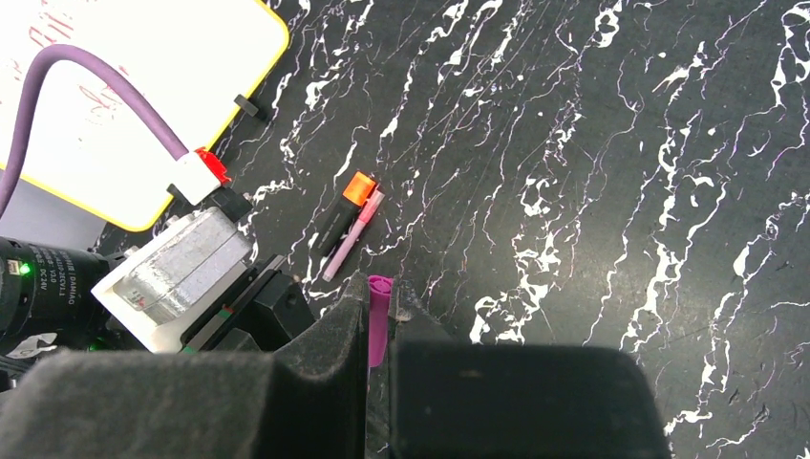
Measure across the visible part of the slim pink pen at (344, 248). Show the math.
True span ≈ 11.8 cm
Edges: (326, 279), (379, 192)
Apparent span = √((379 - 326)² + (279 - 192)²) = 102 px
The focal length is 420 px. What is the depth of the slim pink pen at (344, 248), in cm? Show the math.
Distance from the camera = focal length × true span / apparent span = 420 × 11.8 / 102 = 48.6 cm
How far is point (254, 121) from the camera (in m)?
0.562
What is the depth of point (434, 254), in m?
0.449
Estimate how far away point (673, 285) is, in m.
0.371
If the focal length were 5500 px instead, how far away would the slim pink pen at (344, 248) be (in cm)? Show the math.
Distance from the camera = focal length × true span / apparent span = 5500 × 11.8 / 102 = 636.3 cm
